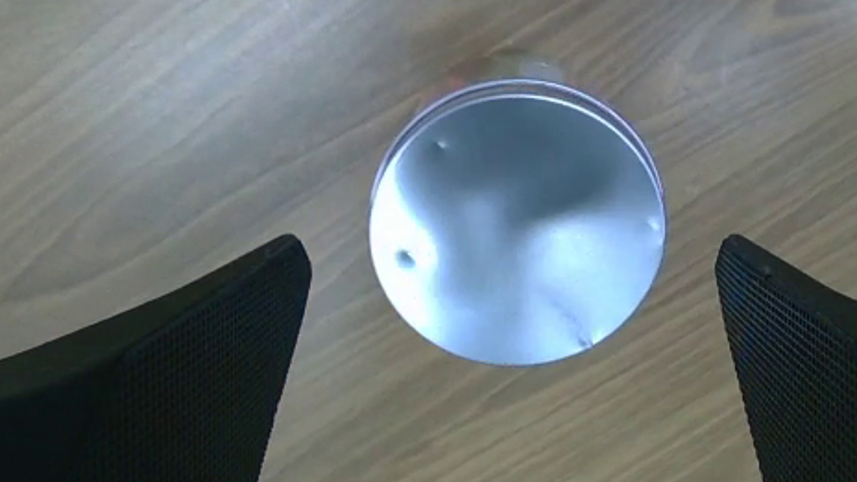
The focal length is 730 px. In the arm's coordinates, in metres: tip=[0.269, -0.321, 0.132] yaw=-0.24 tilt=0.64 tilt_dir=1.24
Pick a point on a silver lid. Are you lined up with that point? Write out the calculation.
Silver lid: pixel (519, 205)
Spot straight below the gripper: (502, 187)
Gap right in the picture ≈ 0.004 m
Gap up in the picture ≈ -0.005 m
Picture right, in the arm's axes = (cos(yaw), sin(yaw)) = (cos(-0.24), sin(-0.24)) = (0.971, -0.238)
Picture up, in the arm's axes = (-sin(yaw), cos(yaw)) = (0.238, 0.971)
Move = gap right × picture right + gap up × picture up = 0.004 × (0.971, -0.238) + (-0.005) × (0.238, 0.971) = (0.003, -0.006) m
New position = tip + move = (0.269, -0.321) + (0.003, -0.006) = (0.272, -0.327) m
Length of the move = √(0.003² + (-0.006)²) = 0.007 m
Lined up (within 0.02 m)? 0.007 < 0.02, so yes
